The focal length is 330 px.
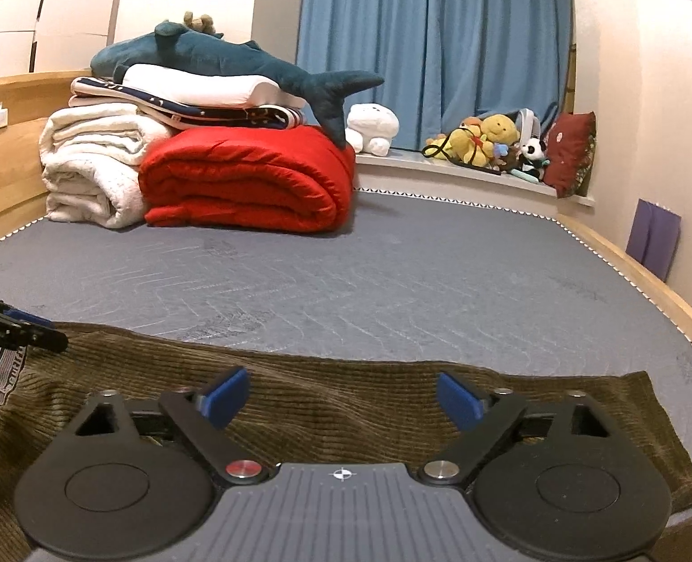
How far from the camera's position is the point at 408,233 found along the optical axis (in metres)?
0.887

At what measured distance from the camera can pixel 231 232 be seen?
2.718 feet

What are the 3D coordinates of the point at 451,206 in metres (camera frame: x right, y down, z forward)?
(0.404, -0.288, 1.224)

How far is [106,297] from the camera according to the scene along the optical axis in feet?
1.632

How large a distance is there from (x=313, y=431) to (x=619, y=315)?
2.185ft

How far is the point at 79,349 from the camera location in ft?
1.059

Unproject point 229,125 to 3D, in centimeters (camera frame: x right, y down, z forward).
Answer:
(-32.2, -43.5, 82.3)

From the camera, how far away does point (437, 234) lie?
0.898 metres

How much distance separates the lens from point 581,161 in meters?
1.062

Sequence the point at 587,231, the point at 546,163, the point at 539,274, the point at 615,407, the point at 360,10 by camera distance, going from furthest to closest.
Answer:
the point at 360,10
the point at 546,163
the point at 587,231
the point at 539,274
the point at 615,407

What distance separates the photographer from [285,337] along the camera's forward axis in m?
0.446

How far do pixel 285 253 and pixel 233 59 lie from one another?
0.690 metres

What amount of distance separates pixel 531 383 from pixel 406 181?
1.061 metres

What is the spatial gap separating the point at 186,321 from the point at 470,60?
1.959m

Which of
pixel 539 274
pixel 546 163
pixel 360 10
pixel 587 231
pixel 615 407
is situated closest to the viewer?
pixel 615 407

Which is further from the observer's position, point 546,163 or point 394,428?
point 546,163

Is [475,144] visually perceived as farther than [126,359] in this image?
Yes

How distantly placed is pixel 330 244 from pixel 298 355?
1.354ft

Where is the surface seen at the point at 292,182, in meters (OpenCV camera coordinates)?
(-0.122, -0.227, 0.741)

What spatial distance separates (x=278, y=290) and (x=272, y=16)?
1.442 metres

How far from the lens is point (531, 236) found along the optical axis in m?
0.981

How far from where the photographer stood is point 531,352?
42.9cm
